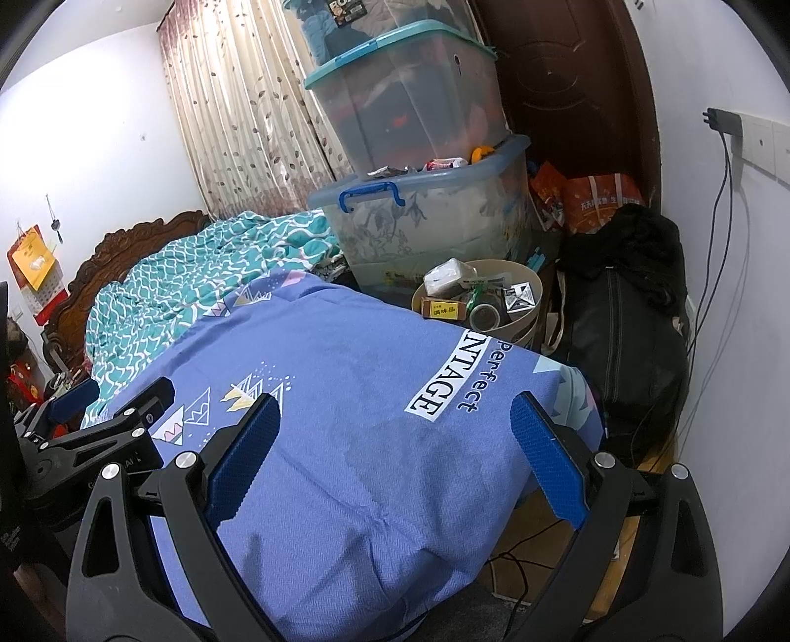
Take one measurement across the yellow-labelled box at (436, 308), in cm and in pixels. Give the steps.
Actual size ≈ 6.1 cm
Edge pixels: (421, 307), (466, 312)
Size in the image = √((466 - 421)² + (312 - 307)²) = 45 px
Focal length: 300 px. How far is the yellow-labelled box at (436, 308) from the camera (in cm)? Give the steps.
Distance from the camera = focal length · actual size / size in the image = 300 · 6.1 / 45 = 40.7 cm
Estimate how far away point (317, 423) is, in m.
0.32
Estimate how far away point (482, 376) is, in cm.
30.8
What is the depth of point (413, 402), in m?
0.30
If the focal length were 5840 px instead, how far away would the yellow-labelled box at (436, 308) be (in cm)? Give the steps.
Distance from the camera = focal length · actual size / size in the image = 5840 · 6.1 / 45 = 791.6 cm
